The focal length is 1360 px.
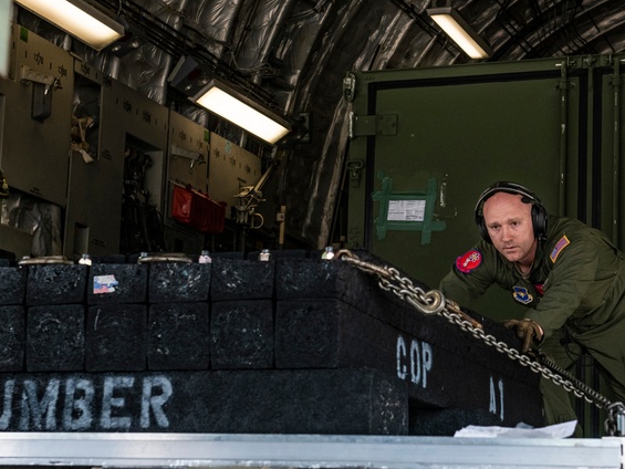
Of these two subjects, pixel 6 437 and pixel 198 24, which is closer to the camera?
pixel 6 437

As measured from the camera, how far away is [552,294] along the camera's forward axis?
5.59 meters

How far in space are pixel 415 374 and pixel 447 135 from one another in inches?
183

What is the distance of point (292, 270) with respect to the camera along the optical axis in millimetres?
3223

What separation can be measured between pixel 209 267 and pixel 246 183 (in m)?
7.72

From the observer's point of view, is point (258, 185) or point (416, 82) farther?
point (258, 185)

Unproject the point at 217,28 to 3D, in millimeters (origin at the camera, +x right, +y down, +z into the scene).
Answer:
(-682, -1484, 9890)

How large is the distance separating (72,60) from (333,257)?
5.92 metres

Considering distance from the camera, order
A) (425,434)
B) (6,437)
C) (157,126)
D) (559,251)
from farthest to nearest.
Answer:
(157,126) → (559,251) → (425,434) → (6,437)

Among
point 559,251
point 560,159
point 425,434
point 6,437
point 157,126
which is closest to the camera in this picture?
point 6,437

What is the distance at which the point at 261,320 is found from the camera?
3.22 metres

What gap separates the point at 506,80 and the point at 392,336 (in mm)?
4853

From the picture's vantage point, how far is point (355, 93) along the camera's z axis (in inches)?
328

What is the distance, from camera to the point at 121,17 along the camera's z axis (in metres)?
8.92

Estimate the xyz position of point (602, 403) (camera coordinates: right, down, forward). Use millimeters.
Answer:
(838, 488, 3890)

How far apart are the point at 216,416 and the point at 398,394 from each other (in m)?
0.44

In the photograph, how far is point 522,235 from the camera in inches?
226

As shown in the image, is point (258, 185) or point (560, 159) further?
point (258, 185)

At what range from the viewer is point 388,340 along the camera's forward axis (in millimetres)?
3413

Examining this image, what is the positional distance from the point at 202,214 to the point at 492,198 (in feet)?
15.5

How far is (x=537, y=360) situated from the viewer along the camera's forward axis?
193 inches

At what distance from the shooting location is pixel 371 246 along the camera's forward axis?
26.7 ft

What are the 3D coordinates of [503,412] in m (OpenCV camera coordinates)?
(0.63, 0.59, 4.47)
